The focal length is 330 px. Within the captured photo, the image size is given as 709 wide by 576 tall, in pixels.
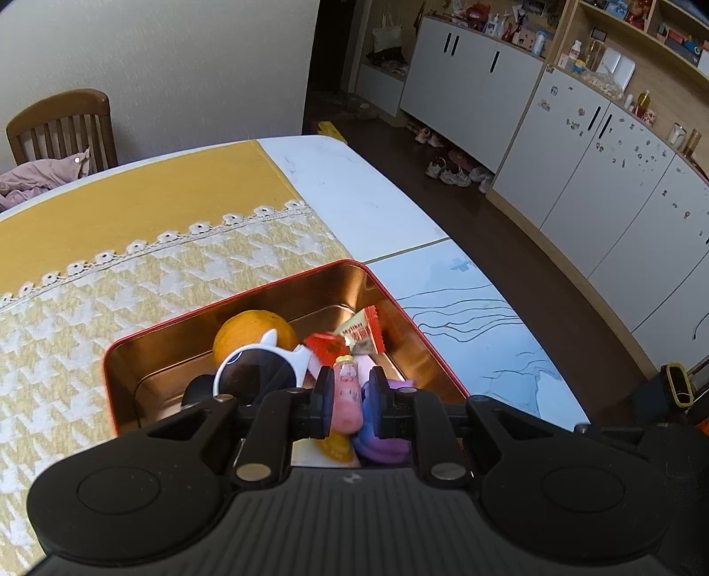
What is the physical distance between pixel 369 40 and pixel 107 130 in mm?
2556

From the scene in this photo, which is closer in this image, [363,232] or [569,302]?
[363,232]

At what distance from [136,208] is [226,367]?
27.7 centimetres

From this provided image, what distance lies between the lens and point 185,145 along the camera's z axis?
0.98m

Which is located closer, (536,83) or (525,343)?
(525,343)

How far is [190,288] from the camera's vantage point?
10.41 inches

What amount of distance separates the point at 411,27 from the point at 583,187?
1944mm

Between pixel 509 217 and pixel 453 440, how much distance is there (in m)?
2.08

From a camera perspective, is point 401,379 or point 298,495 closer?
point 298,495

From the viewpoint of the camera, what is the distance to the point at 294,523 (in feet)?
0.15

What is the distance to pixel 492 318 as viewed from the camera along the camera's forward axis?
31.0 centimetres

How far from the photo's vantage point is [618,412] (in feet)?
3.71

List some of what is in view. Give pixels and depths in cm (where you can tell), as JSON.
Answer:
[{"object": "pink tube", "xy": [347, 392]}, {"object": "red tin box", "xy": [284, 290], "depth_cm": 21.5}, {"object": "cloth", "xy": [133, 275], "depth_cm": 25.9}]

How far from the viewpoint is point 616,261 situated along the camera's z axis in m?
1.31

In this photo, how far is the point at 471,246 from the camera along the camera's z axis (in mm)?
1606

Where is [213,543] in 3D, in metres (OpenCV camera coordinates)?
(-0.022, 0.040, 0.038)

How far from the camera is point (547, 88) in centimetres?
128.2

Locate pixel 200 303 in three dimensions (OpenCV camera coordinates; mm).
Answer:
(-126, 7, 257)
